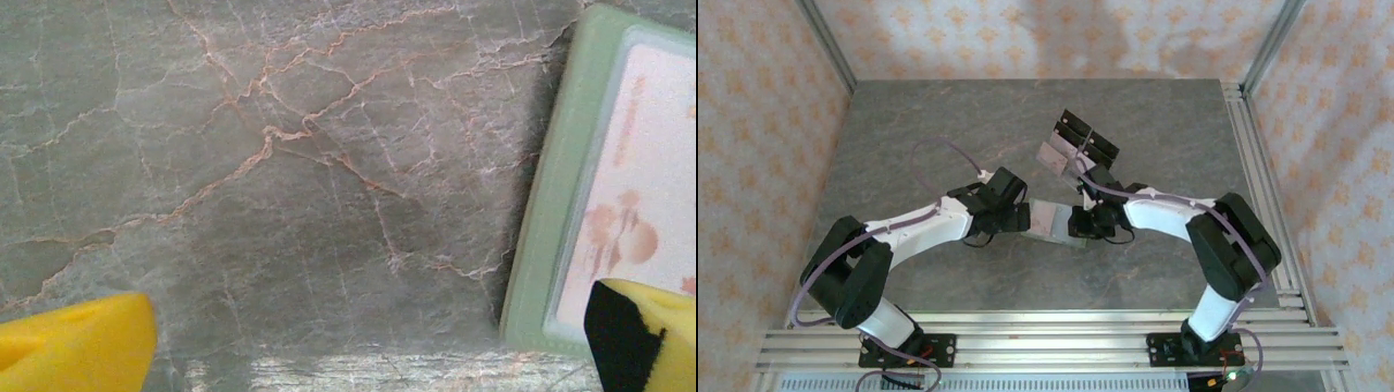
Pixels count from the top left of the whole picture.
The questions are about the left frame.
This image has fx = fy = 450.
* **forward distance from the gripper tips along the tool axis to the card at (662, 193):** 4.6 cm
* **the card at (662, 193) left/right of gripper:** right
